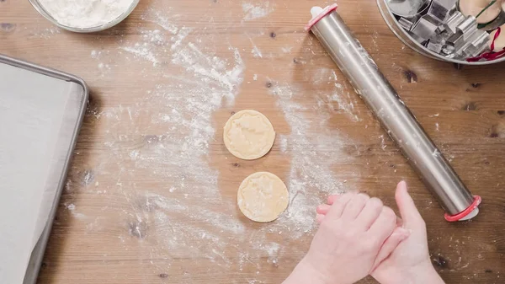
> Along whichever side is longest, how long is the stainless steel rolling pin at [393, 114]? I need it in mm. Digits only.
416
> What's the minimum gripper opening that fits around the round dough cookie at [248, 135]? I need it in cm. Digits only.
8.1
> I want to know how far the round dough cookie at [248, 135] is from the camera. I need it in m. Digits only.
1.107
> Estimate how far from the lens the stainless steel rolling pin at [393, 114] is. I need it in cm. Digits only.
107.9
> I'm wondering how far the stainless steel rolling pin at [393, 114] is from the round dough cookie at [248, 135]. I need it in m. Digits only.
0.234
